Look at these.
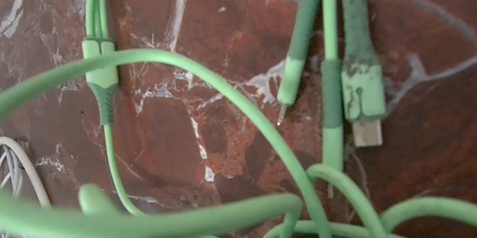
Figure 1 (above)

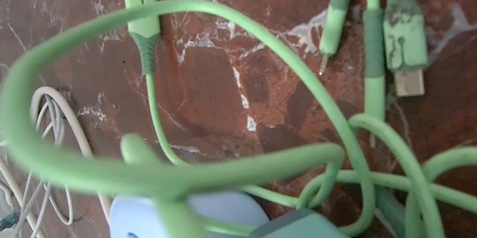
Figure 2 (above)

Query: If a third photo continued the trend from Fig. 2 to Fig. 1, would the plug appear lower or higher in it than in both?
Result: Lower.
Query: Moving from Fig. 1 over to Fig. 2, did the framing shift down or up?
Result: Down.
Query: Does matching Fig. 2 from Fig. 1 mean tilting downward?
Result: Yes.
